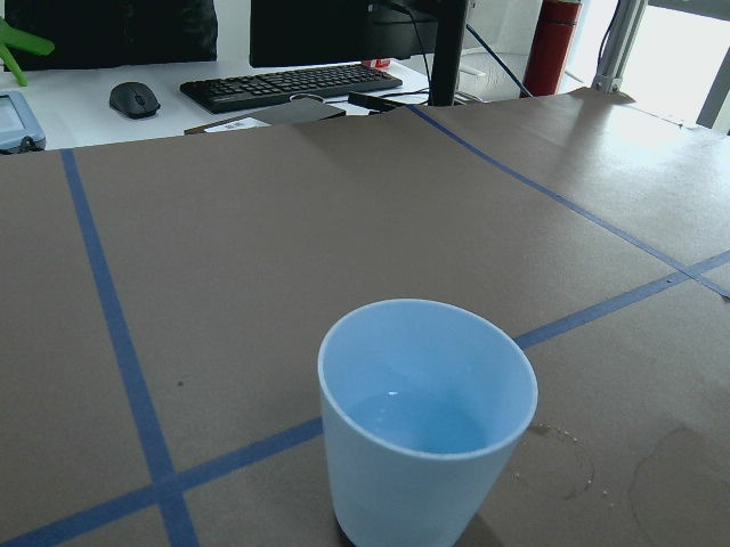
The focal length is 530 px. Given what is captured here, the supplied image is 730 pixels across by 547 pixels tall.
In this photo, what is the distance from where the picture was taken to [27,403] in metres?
0.258

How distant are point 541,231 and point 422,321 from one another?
27.7 cm

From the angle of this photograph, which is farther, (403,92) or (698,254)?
(403,92)

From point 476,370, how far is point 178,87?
3.210ft

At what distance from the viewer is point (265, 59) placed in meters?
0.679

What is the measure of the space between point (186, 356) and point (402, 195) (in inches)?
10.42

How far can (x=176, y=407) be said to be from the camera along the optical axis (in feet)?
0.866

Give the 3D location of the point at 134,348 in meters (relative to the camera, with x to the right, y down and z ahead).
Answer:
(-0.130, 0.043, 0.296)

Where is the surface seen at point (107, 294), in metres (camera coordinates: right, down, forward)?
(-0.163, 0.015, 0.334)

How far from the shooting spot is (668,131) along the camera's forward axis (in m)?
0.728

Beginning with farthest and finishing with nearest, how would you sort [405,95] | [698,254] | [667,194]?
[405,95] → [667,194] → [698,254]

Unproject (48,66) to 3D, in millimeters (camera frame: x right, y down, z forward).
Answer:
(-615, -399, 1018)

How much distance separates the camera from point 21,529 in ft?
0.680

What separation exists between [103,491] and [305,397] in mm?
100

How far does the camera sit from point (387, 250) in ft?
1.337

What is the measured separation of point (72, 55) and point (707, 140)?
1.122 meters

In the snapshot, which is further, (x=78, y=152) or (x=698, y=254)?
(x=78, y=152)

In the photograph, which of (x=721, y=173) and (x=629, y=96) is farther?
(x=629, y=96)

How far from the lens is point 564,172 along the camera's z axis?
0.571m

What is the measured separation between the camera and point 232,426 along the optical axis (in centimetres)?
25.8

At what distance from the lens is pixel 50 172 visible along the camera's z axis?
465mm

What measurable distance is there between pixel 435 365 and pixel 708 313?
0.869 ft

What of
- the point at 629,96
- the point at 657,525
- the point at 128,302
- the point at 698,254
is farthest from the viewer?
the point at 629,96
